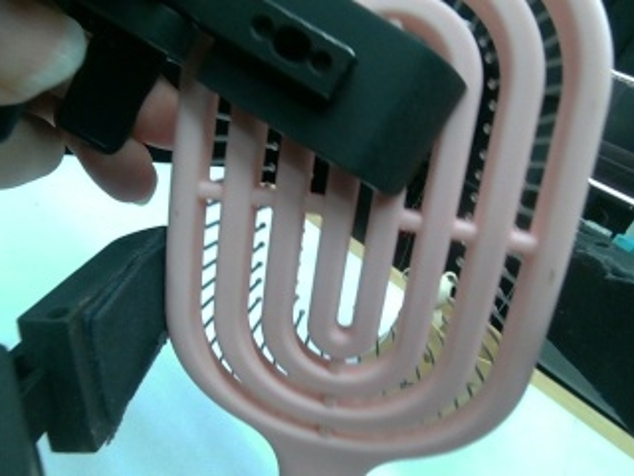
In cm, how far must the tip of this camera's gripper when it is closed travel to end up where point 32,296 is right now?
23.7

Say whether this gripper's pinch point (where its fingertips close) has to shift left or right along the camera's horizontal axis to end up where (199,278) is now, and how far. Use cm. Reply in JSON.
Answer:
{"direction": "left", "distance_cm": 3.2}

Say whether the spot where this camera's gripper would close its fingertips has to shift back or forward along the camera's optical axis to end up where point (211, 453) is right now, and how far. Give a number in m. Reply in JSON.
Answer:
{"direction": "forward", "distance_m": 0.106}

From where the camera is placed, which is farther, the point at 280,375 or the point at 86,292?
the point at 280,375

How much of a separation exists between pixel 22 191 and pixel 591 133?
16.09 inches

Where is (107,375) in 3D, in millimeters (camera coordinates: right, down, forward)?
(-32, 21, 65)

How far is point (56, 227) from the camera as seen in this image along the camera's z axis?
0.334 m

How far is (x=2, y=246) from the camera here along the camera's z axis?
0.945ft

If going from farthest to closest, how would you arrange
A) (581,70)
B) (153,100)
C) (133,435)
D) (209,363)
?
1. (133,435)
2. (153,100)
3. (209,363)
4. (581,70)

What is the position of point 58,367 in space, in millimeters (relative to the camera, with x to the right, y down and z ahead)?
(-37, 18, 61)

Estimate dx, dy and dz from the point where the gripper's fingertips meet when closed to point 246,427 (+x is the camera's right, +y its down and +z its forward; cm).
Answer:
(-4.9, 10.0, 12.9)

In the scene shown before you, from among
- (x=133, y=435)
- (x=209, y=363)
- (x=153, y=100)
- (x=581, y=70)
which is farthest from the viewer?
(x=133, y=435)

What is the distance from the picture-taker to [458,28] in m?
0.065

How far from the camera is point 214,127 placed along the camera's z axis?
0.086m

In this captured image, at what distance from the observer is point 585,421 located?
438 millimetres

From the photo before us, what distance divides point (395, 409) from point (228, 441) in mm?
167

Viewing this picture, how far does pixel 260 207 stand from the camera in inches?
3.43

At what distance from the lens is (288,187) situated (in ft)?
0.280

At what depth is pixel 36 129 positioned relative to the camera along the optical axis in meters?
0.114

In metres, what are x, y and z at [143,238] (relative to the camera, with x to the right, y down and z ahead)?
(-0.034, 0.000, 0.084)

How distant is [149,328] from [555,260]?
0.071 metres

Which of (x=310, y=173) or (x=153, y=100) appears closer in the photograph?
(x=310, y=173)

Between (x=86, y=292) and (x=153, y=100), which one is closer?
(x=86, y=292)

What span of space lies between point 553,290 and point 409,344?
0.099 ft

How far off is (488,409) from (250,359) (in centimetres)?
4.6

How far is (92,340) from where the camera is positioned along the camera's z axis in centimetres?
6.2

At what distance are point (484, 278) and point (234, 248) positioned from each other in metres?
0.044
